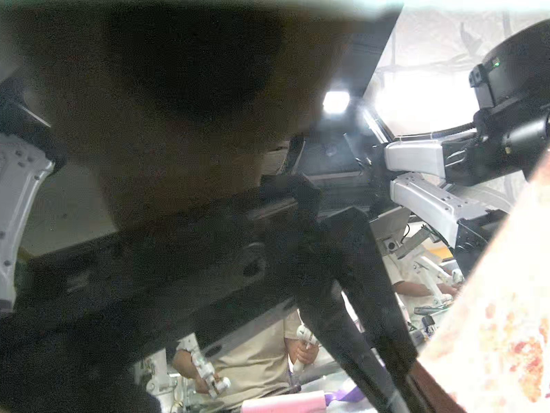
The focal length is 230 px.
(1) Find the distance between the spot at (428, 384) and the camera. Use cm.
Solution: 6.0 cm
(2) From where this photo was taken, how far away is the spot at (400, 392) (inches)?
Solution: 2.4 in
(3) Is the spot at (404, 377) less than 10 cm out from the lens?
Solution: yes
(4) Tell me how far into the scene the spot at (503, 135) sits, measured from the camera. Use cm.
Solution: 17.7 cm
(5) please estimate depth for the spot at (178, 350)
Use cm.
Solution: 6.9 cm
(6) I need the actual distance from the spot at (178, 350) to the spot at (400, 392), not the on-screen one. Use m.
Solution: 0.063 m
